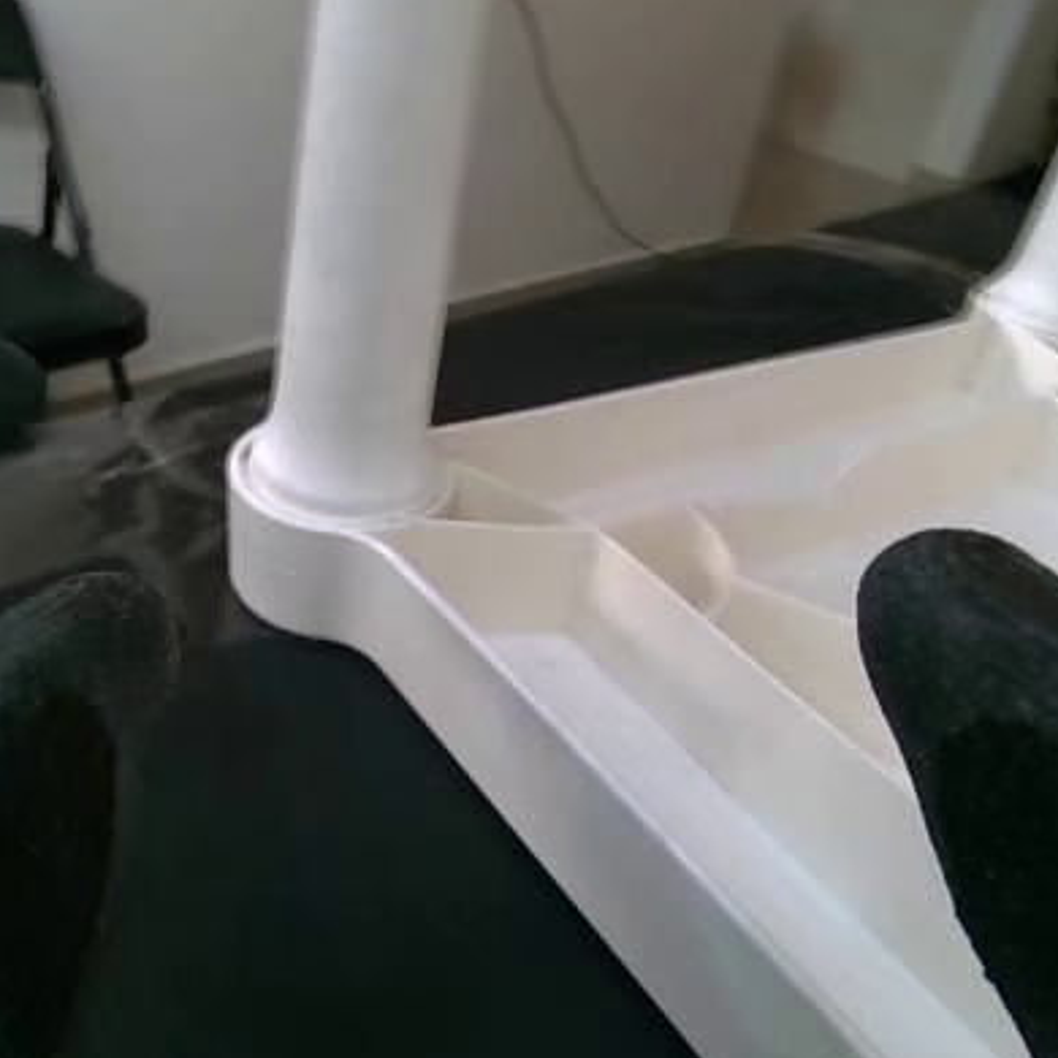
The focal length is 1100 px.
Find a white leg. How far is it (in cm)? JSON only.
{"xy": [356, 174], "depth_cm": 25.6}
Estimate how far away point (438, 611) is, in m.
0.25
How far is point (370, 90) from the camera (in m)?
0.25
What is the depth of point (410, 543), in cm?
28.5
